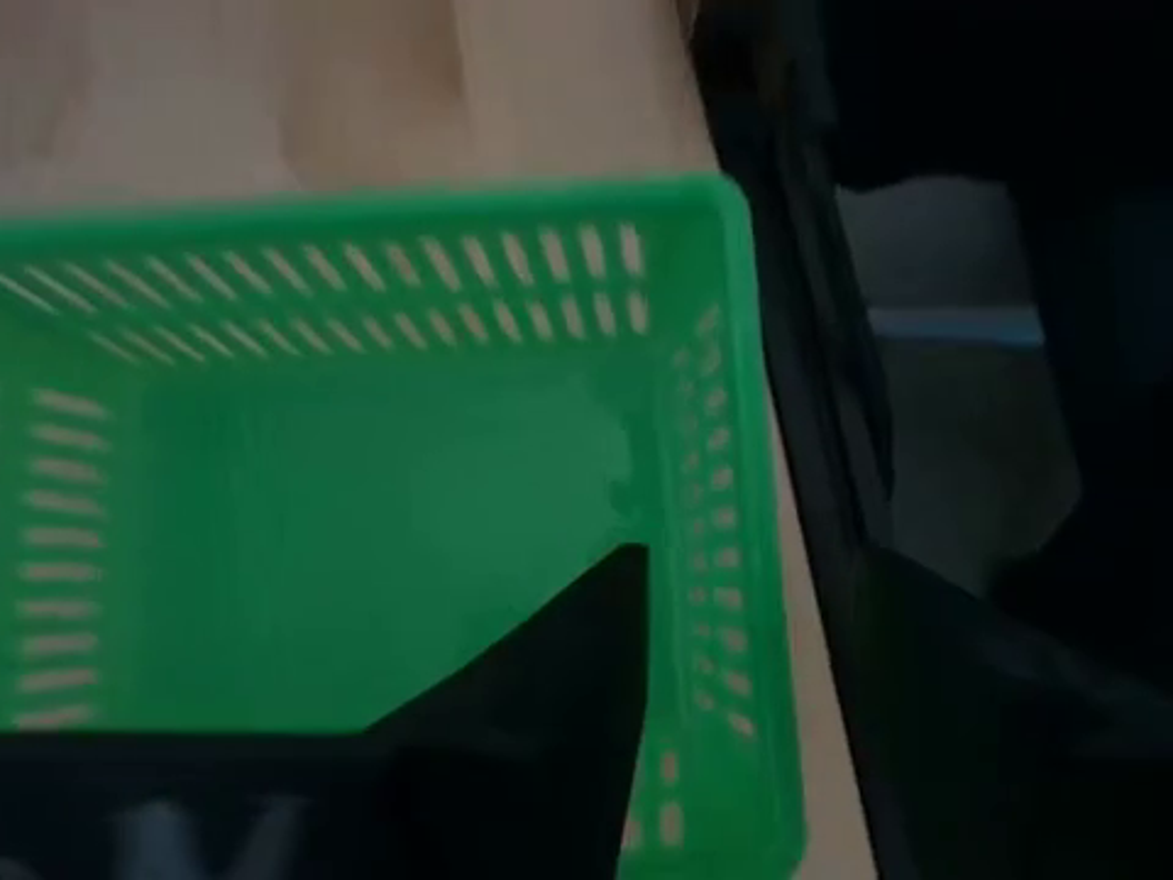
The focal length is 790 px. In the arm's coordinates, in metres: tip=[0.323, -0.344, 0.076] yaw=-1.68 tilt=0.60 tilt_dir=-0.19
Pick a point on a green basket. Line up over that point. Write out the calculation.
Green basket: pixel (296, 424)
Spot straight below the gripper: (718, 609)
Gap right in the image: about -0.098 m
Gap up in the image: about 0.043 m
Image right, in the arm's axes = (cos(yaw), sin(yaw)) = (cos(-1.68), sin(-1.68)) = (-0.109, -0.994)
Image up, in the arm's axes = (-sin(yaw), cos(yaw)) = (0.994, -0.109)
Move = gap right * image right + gap up * image up = -0.098 * (-0.109, -0.994) + 0.043 * (0.994, -0.109) = (0.053, 0.093) m
New position = tip + move = (0.323, -0.344) + (0.053, 0.093) = (0.376, -0.251) m
Length of the move = sqrt(0.053^2 + 0.093^2) = 0.107 m
Lined up already (within 0.02 m)? 0.107 >= 0.02, so no
